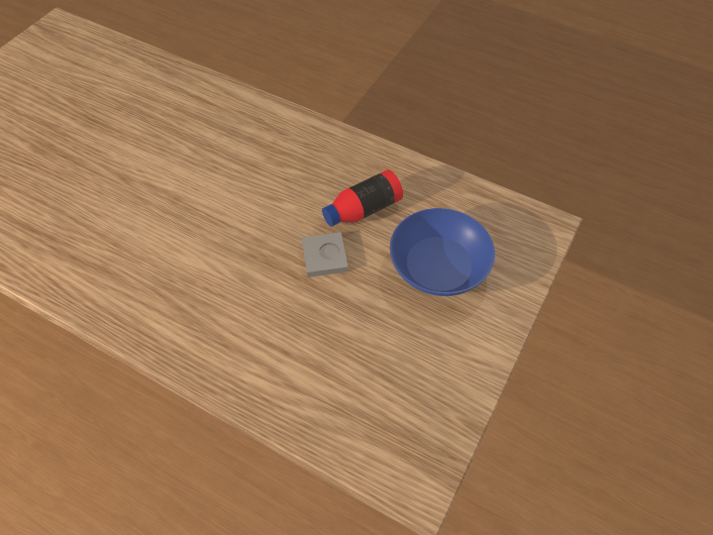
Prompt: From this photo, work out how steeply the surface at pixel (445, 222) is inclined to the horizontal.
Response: 53 deg

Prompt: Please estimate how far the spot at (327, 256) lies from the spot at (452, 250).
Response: 17.7 centimetres

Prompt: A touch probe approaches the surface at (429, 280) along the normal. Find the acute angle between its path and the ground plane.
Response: 90 deg

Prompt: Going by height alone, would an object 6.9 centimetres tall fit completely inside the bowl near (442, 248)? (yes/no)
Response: no

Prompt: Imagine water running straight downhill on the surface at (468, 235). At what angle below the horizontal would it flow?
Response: 49 deg

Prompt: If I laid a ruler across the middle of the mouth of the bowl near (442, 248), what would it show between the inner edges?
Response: 13.8 centimetres

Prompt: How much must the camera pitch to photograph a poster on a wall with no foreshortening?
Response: 56 deg

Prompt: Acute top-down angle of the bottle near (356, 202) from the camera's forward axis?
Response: 57 deg

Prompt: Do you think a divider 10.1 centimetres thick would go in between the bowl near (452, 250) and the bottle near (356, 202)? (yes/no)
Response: no

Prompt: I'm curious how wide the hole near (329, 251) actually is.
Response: 2.9 centimetres

